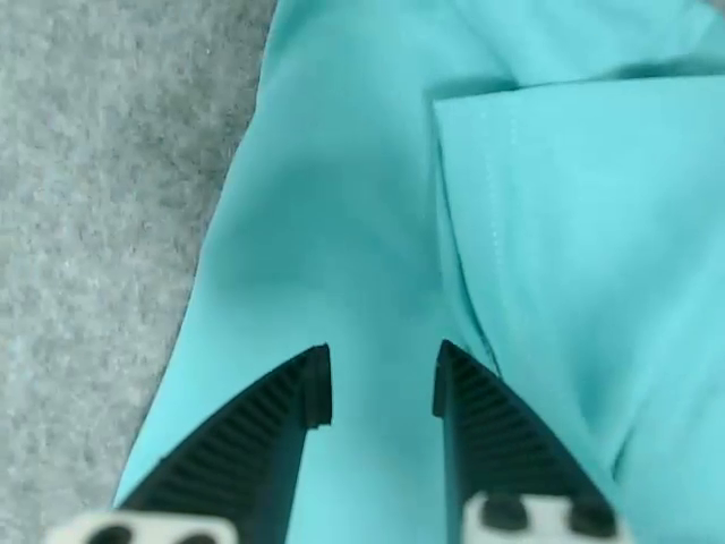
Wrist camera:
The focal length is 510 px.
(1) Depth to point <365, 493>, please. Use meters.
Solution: 0.162 m
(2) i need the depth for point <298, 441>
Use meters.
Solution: 0.111 m
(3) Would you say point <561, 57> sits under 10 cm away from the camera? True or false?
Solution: false
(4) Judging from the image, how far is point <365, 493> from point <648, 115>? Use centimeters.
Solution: 13.3 cm
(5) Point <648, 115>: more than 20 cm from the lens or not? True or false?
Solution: false
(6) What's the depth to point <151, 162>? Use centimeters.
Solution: 16.0 cm
